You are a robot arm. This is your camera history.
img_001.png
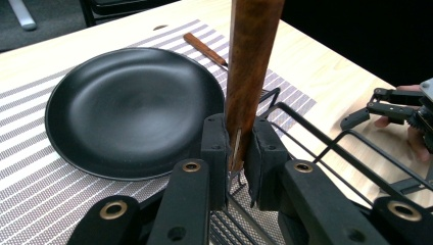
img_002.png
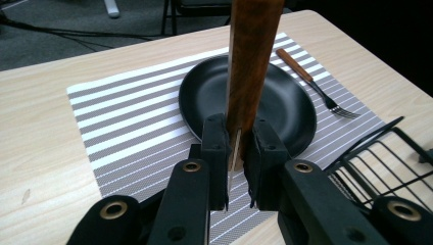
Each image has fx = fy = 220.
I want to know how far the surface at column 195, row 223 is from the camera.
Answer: 5.1 cm
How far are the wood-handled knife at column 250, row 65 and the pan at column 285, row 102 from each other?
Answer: 31.3 cm
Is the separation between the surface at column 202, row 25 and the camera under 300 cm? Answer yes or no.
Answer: yes
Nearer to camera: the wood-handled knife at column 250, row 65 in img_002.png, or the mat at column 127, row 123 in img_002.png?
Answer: the wood-handled knife
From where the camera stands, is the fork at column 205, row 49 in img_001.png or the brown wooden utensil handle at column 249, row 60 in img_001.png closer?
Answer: the brown wooden utensil handle
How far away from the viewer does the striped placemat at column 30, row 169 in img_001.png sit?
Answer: 23.4 cm
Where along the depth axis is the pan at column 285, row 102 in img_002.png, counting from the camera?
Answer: 36.4 cm
